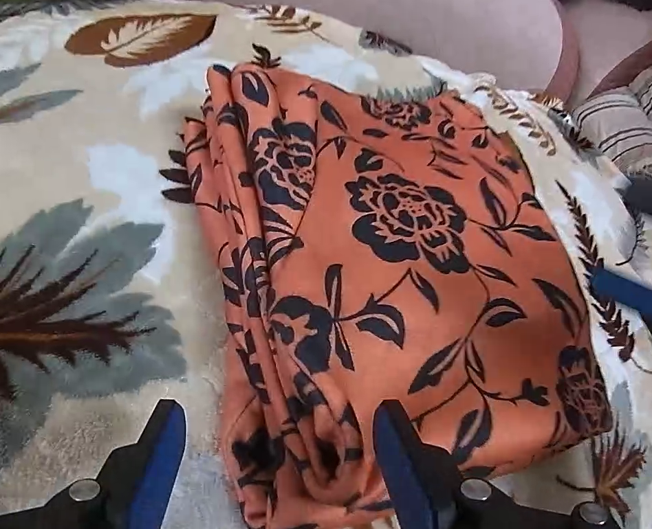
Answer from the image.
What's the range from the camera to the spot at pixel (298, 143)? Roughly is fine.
0.21 m
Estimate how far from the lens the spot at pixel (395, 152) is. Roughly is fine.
0.25 m
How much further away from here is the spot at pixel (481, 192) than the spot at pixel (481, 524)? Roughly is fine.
0.20 m
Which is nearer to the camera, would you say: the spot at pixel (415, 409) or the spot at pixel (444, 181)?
The spot at pixel (415, 409)
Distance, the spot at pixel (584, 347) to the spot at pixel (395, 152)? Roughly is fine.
0.17 m
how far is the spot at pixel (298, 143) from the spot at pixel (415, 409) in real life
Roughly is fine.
0.14 m
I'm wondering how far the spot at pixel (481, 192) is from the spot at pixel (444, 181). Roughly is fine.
0.03 m
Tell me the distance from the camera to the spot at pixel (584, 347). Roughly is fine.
0.22 m
